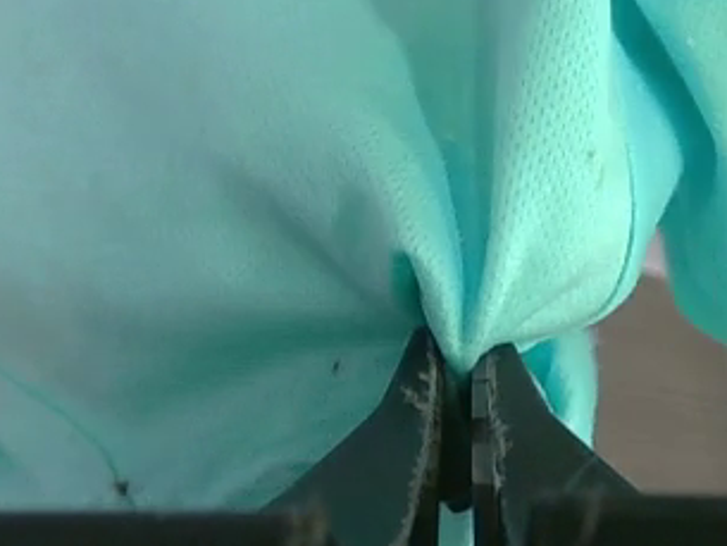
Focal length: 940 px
More than 8 centimetres between the camera and the surface at (506, 299)? Format: JSON
=> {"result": true}
Distance of the surface at (220, 125) from the lens, in cm? Format: JSON
=> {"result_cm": 14.3}
Quick sanity check: the surface at (275, 132) more than 20 centimetres out from the camera? Format: JSON
=> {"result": false}
Let me know the depth of the surface at (699, 537). (in cm) Format: JSON
=> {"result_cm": 3.2}
